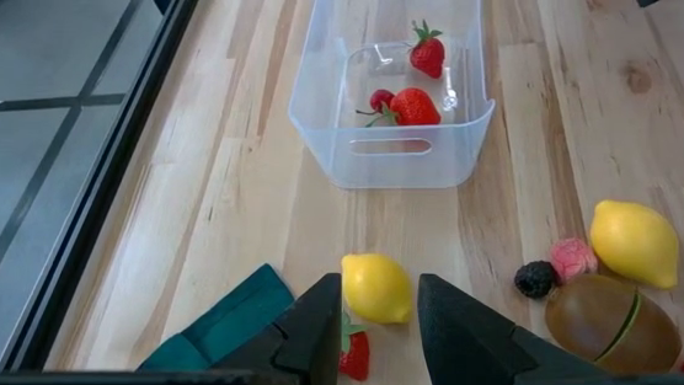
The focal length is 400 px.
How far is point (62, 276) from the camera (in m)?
0.335
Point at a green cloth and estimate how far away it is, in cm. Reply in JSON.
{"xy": [258, 300], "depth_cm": 30.2}
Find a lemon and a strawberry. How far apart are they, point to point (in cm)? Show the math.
Lemon: pixel (377, 283), depth ≈ 26.1 cm
Strawberry: pixel (428, 51), depth ≈ 36.4 cm
Gap across the image ≈ 20.5 cm
Depth gap = 36.4 − 26.1 = 10.3 cm
Total distance = √(gap across the image² + depth gap²) = √(20.5² + 10.3²) = 22.9 cm
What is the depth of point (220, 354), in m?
0.284
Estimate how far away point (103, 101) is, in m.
1.898
